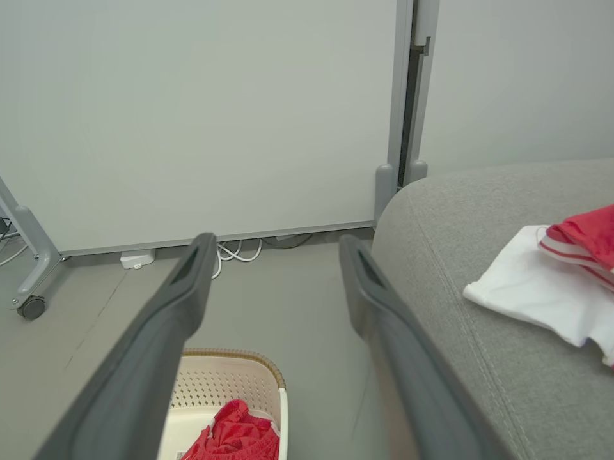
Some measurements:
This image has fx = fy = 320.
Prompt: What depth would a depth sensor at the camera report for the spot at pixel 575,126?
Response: 72.2cm.

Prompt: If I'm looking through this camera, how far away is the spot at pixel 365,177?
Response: That's 77.4cm.

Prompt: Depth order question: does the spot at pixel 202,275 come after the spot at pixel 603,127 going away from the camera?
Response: No.

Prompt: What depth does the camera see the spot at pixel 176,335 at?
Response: It's roughly 7.3cm from the lens.

